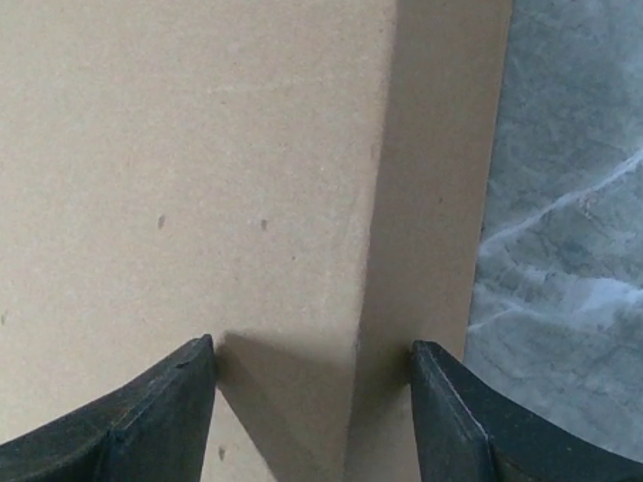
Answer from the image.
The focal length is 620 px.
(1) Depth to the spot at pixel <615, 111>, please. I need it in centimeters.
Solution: roughly 15.5 centimeters
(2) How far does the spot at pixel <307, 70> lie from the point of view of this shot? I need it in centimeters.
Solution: roughly 13.6 centimeters
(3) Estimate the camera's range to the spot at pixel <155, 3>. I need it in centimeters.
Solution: roughly 16.4 centimeters
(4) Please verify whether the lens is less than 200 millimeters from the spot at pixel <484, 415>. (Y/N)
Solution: Y
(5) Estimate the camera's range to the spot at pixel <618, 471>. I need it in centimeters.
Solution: roughly 6.5 centimeters
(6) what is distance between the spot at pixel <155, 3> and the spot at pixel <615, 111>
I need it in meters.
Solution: roughly 0.120 meters
